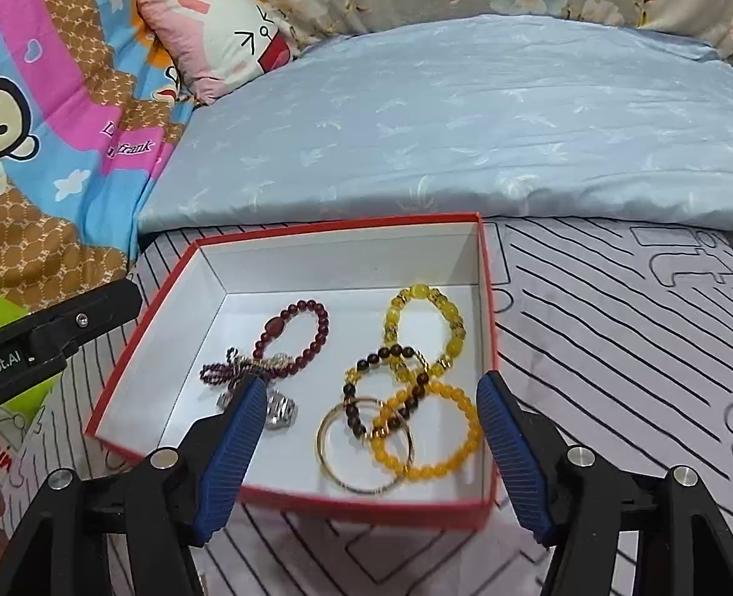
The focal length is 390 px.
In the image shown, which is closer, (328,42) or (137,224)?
(137,224)

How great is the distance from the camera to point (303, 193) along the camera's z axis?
367mm

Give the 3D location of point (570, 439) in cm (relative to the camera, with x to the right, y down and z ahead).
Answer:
(11.4, 8.1, 18.7)

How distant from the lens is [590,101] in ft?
1.36

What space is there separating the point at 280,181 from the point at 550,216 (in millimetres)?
274

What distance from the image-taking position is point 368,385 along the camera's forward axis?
0.24 m

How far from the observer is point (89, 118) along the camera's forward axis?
488 mm

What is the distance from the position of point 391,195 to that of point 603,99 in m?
0.37

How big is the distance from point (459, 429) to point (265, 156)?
390 mm

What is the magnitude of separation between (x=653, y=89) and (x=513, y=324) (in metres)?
0.55

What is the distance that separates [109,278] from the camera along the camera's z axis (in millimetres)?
408

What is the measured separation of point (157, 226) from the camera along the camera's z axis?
0.43 m

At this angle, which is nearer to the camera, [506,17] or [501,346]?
[501,346]

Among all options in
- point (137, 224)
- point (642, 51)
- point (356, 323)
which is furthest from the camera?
point (642, 51)

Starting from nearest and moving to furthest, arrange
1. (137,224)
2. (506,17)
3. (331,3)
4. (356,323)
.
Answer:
(356,323)
(137,224)
(506,17)
(331,3)

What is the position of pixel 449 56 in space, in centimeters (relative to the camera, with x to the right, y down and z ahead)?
(16.1, -47.2, 64.1)

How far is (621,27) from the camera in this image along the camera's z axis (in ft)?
2.16

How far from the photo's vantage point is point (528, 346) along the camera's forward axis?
236 mm

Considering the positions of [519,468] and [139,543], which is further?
[519,468]

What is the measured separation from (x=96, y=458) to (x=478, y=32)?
102.2cm

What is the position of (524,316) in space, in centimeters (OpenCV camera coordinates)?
(10.9, 1.3, 25.3)

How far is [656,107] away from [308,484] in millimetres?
616

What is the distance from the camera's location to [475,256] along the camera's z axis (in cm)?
26.5
